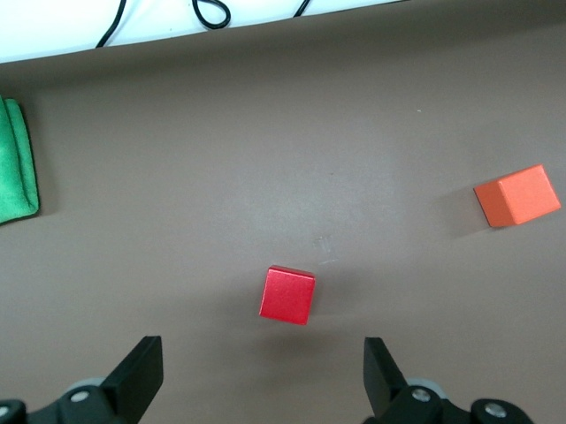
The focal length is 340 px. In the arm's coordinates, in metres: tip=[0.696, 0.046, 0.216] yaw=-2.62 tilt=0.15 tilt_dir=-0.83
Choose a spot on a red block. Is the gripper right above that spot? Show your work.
Red block: at (289, 287)
Going straight down, the gripper lands at: (282, 289)
Offset right in the image ≈ 0.007 m
Offset up in the image ≈ 0.002 m
Image right, in the arm's axes = (cos(yaw), sin(yaw)) = (cos(-2.62), sin(-2.62)) = (-0.867, -0.498)
Image up, in the arm's axes = (-sin(yaw), cos(yaw)) = (0.498, -0.867)
Move = offset right × image right + offset up × image up = 0.007 × (-0.867, -0.498) + 0.002 × (0.498, -0.867) = (-0.005, -0.005) m
Target = tip + move = (0.696, 0.046) + (-0.005, -0.005) = (0.691, 0.041) m
Distance to move = √((-0.005)² + (-0.005)²) = 0.007 m
Lined up (within 0.02 m)? 0.007 < 0.02, so yes
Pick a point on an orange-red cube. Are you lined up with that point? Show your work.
Orange-red cube: at (522, 196)
Going straight down, the gripper lands at: (282, 289)
Offset right in the image ≈ 0.243 m
Offset up in the image ≈ 0.088 m
Image right, in the arm's axes = (cos(yaw), sin(yaw)) = (cos(-2.62), sin(-2.62)) = (-0.867, -0.498)
Image up, in the arm's axes = (-sin(yaw), cos(yaw)) = (0.498, -0.867)
Move = offset right × image right + offset up × image up = 0.243 × (-0.867, -0.498) + 0.088 × (0.498, -0.867) = (-0.167, -0.197) m
Target = tip + move = (0.696, 0.046) + (-0.167, -0.197) = (0.529, -0.151) m
Distance to move = √((-0.167)² + (-0.197)²) = 0.258 m
Lined up (within 0.02 m)? 0.258 ≥ 0.02, so no
